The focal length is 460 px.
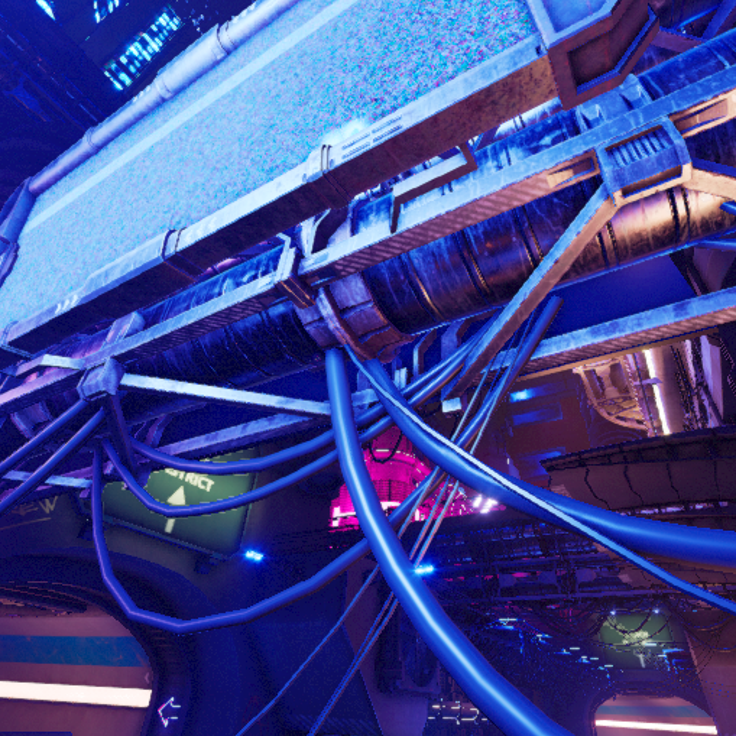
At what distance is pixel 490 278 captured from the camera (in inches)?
146

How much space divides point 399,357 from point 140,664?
2500cm

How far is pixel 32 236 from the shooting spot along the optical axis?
5.68m

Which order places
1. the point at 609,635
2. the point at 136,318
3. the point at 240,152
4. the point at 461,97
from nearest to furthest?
the point at 461,97, the point at 240,152, the point at 136,318, the point at 609,635

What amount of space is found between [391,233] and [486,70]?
1.23 m

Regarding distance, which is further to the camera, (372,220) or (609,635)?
(609,635)

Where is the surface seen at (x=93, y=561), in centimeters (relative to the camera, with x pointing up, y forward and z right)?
(-727, 1850, -1045)

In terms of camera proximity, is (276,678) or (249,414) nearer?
(249,414)

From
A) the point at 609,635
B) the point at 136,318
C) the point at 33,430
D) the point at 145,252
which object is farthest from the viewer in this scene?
the point at 609,635

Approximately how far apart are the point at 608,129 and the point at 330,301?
2.40 m

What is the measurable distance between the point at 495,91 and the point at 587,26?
460 millimetres

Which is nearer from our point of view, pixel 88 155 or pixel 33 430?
pixel 88 155

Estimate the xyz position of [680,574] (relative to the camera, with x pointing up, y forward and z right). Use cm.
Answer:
(-789, 1824, 1207)

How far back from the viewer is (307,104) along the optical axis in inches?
132

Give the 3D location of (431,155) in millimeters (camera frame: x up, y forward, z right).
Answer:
(1218, 2542, 363)

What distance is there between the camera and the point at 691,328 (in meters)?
3.85

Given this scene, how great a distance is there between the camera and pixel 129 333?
4976 mm

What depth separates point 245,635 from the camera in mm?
20949

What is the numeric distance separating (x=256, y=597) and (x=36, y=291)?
2021cm

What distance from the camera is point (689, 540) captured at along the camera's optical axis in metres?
2.45

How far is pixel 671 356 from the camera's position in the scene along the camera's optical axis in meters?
13.5

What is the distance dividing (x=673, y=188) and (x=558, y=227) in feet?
2.44

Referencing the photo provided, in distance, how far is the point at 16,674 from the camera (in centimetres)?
2612
